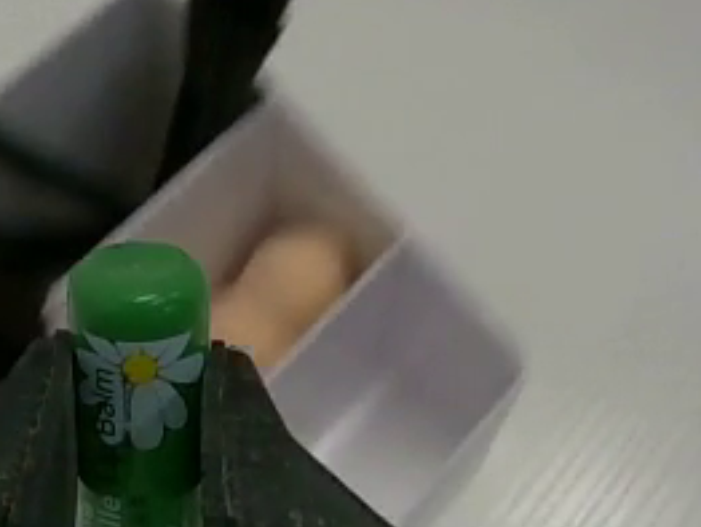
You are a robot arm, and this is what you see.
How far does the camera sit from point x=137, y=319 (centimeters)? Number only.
12.7

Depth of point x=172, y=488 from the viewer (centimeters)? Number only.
13.6

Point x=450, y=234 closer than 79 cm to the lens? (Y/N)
Y

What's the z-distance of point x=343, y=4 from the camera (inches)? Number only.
18.6

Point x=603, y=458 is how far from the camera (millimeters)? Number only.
369

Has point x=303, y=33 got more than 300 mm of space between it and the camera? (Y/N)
Y

